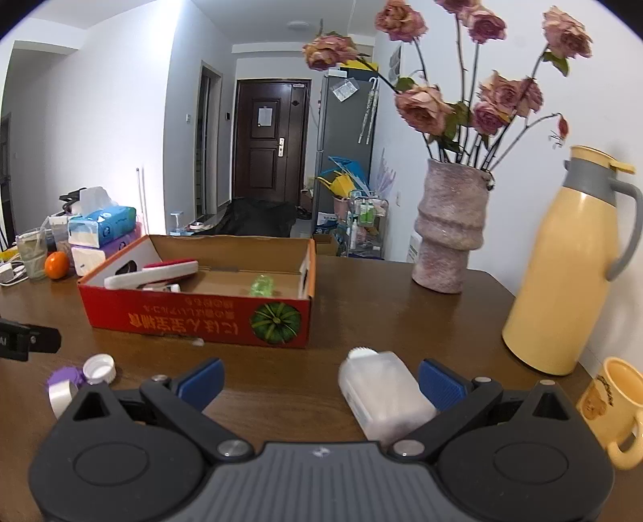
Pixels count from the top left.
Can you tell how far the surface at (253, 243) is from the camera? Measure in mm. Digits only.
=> 527
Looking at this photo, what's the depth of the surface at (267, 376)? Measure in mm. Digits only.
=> 313
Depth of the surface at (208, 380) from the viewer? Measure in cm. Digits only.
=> 11.0
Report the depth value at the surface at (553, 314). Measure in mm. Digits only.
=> 306
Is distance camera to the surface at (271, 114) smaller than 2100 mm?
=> No.
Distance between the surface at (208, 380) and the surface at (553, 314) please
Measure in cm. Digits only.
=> 40.1
